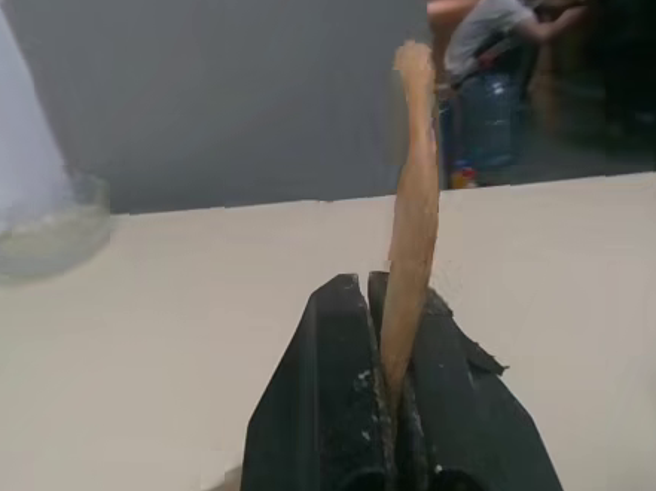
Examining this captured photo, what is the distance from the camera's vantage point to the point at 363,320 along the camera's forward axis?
0.245ft

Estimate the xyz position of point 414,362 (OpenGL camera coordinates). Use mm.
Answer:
(10, -14, -68)

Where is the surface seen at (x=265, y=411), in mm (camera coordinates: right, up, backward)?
(-7, -19, -67)

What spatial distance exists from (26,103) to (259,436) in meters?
0.825

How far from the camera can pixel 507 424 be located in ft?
0.209

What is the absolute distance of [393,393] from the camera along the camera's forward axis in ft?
0.225

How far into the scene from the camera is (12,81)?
74.1 centimetres

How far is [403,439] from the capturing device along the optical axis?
0.205 ft

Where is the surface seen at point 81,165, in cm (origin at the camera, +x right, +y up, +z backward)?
(-34.6, 11.2, -81.6)

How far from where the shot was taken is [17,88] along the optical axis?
0.746m

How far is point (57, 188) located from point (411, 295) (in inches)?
31.90

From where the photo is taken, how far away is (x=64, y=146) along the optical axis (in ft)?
2.642

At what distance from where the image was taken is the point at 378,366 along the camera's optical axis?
0.225ft

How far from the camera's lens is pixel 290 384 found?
6.9 cm
